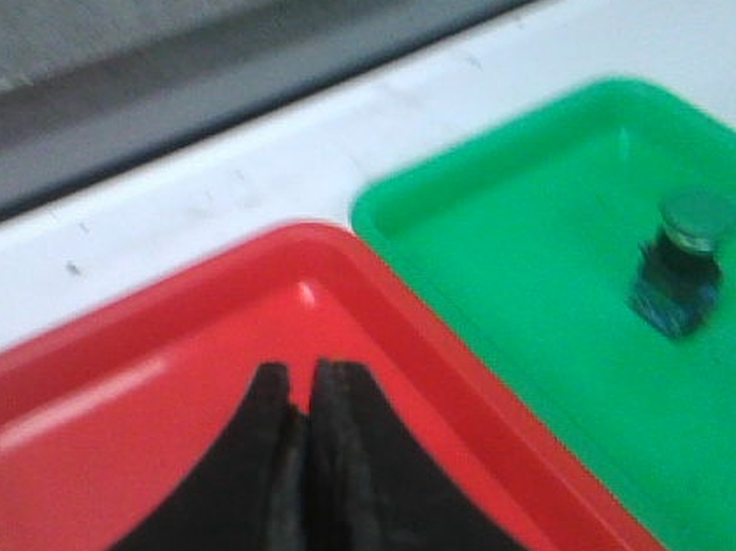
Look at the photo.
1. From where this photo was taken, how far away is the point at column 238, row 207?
560 mm from the camera.
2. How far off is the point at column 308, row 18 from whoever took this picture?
Approximately 584 mm.
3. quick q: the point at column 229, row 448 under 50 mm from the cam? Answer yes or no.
No.
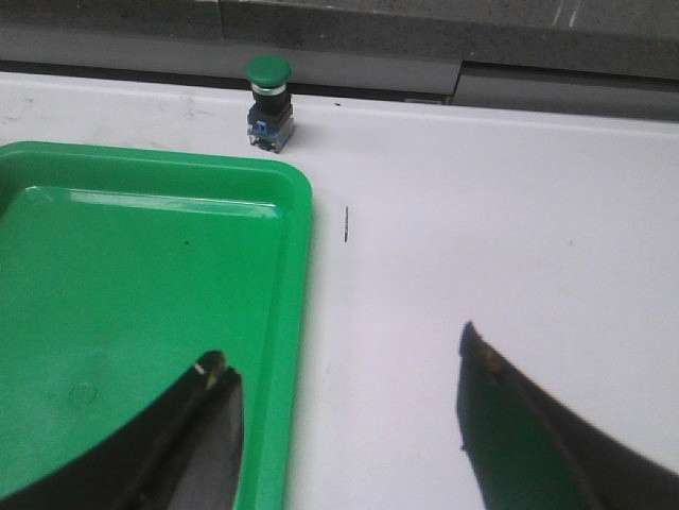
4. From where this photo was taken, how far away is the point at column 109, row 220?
412 mm from the camera.
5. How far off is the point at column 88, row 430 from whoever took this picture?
Approximately 314 mm.
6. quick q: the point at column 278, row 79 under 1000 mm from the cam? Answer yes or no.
Yes.
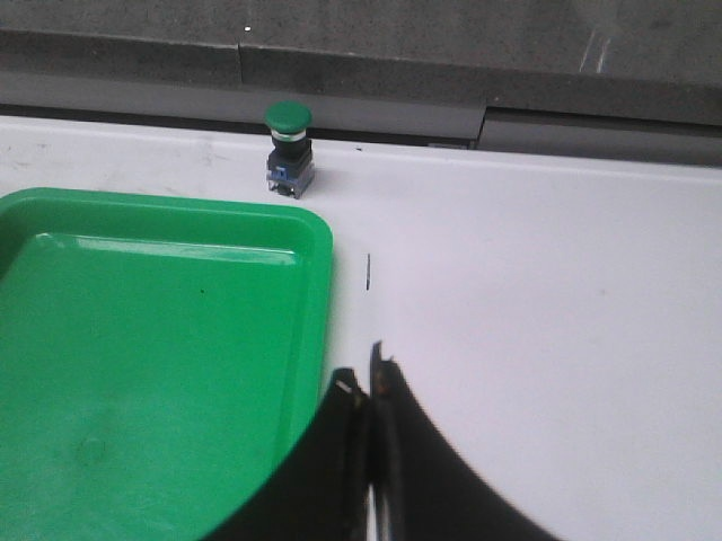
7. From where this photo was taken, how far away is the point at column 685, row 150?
548 mm from the camera.
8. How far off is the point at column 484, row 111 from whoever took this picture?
Approximately 528 mm.
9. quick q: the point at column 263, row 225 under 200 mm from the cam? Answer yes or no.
No.
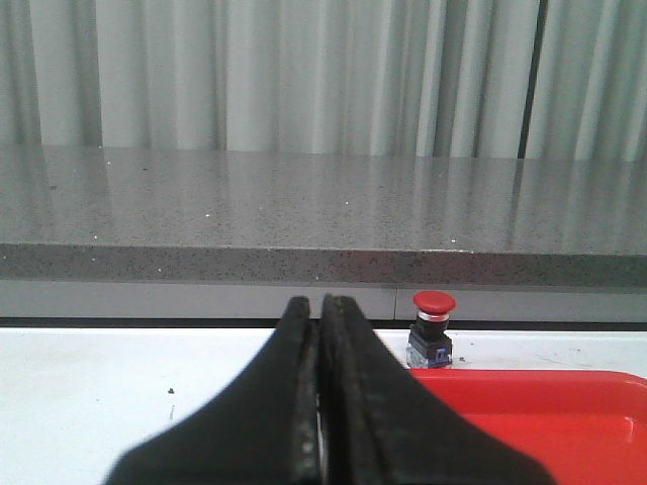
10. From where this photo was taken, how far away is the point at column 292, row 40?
1072 mm from the camera.
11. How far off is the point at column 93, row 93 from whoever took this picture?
Approximately 1100 mm.
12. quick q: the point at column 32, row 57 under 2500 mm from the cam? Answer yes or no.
Yes.
